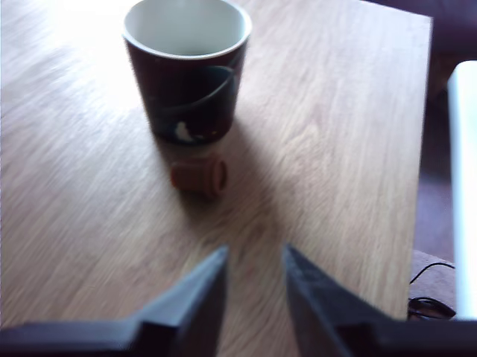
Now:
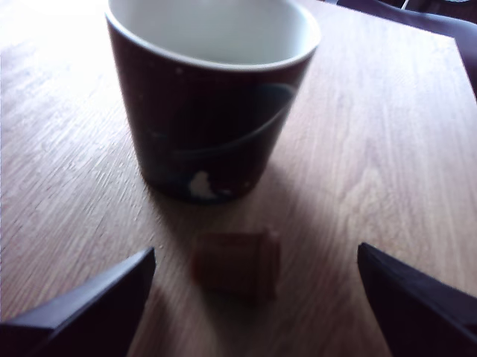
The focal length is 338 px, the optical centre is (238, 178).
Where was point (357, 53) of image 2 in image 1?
[332, 35]
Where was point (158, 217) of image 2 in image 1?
[158, 152]
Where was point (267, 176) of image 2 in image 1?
[234, 129]
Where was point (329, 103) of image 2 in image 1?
[295, 78]
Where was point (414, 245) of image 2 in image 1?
[327, 174]
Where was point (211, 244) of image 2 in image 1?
[182, 163]
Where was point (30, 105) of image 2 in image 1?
[81, 83]
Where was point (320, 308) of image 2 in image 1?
[251, 205]
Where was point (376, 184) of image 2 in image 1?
[313, 136]
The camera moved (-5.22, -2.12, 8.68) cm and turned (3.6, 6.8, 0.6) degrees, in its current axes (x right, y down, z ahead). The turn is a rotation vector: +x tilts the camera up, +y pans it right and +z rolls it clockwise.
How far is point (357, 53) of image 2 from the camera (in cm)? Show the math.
Match in image 1: (332, 35)
Lens distortion: small
With the camera's turn undone = (332, 35) rotated by (-3.6, -6.8, -0.6) degrees = (287, 62)
Shift in x = 287 - 357 = -70 px
Pixels from centre = 287 - 238 = 49 px
Depth = (focal length · move right - pixels from centre · move ahead) / shift = (338 · (-5.22) - 49 · 8.68) / (-70) = (-1764.36 - 425.32) / (-70) = -2189.68 / (-70) = 31.3 cm
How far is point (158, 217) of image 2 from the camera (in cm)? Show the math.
Match in image 1: (158, 152)
Lens distortion: small
With the camera's turn undone = (158, 152) rotated by (-3.6, -6.8, -0.6) degrees = (114, 174)
Shift in x = 114 - 158 = -44 px
Pixels from centre = 114 - 238 = -124 px
Depth = (focal length · move right - pixels from centre · move ahead) / shift = (338 · (-5.22) - (-124) · 8.68) / (-44) = (-1764.36 - (-1076.32)) / (-44) = -688.04 / (-44) = 15.6 cm
